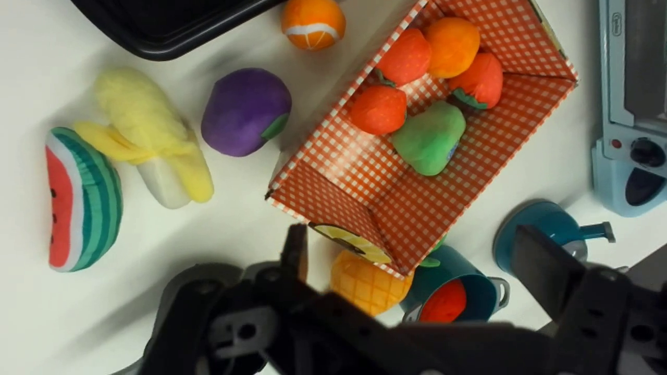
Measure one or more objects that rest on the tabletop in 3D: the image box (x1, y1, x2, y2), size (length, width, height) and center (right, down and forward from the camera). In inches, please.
1. yellow plush banana: [74, 68, 214, 208], [4.6, 2.8, 2.6], [-6.0, -1.7, 12.9] in
2. purple plush eggplant: [202, 68, 292, 157], [3.2, 2.3, 2.5], [-3.2, -2.8, 13.5] in
3. plush watermelon slice: [46, 128, 122, 272], [4.8, 2.2, 1.9], [-8.6, 0.5, 13.4] in

